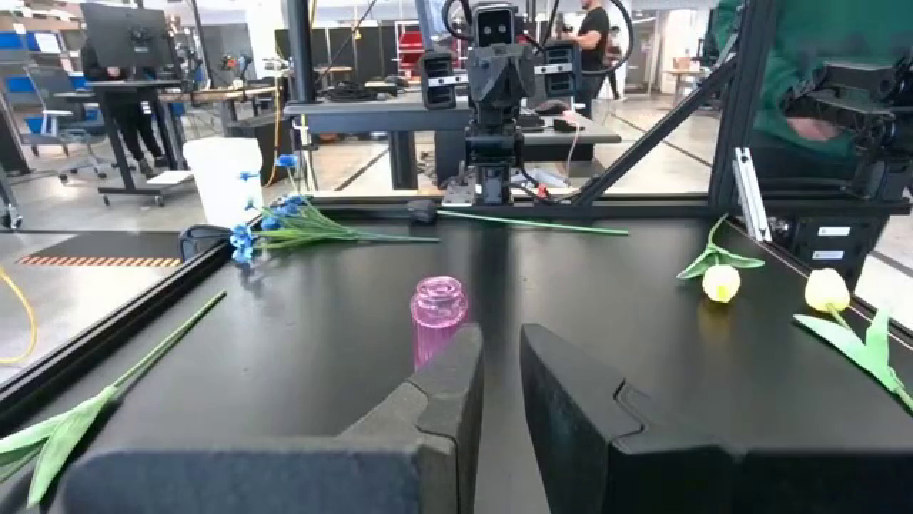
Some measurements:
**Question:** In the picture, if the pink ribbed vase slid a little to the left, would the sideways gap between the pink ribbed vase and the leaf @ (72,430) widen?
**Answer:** no

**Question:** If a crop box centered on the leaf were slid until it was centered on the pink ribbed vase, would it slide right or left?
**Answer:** right

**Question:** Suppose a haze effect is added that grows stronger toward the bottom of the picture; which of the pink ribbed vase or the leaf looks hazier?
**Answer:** the leaf

